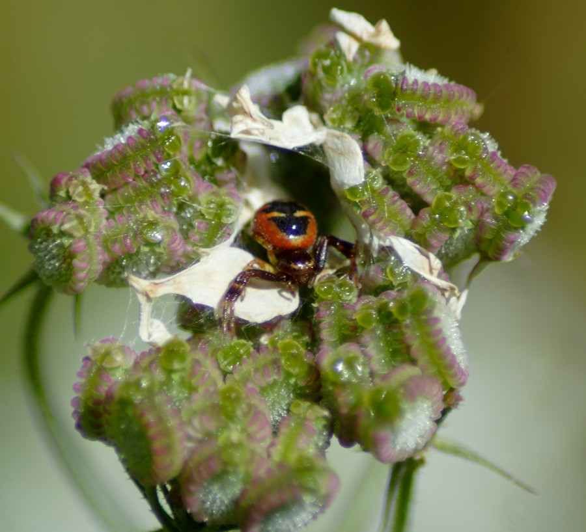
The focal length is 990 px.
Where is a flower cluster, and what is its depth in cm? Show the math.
Pixel: (140, 192)
Endpoints: (53, 286), (213, 110)
Size in pixels = √((213 − 53)² + (286 − 110)²) = 238 px
Actual size ≈ 1.2 cm
Distance from the camera = focal length × actual size / size in pixels = 990 × 1.2 / 238 = 5.0 cm
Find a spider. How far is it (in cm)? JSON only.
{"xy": [284, 253], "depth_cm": 5.0}
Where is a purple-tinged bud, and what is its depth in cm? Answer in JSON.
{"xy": [146, 430], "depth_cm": 4.2}
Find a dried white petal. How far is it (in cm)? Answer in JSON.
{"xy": [211, 292], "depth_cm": 4.9}
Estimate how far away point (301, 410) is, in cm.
4.5
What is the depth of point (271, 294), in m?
0.050
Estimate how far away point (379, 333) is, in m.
0.045
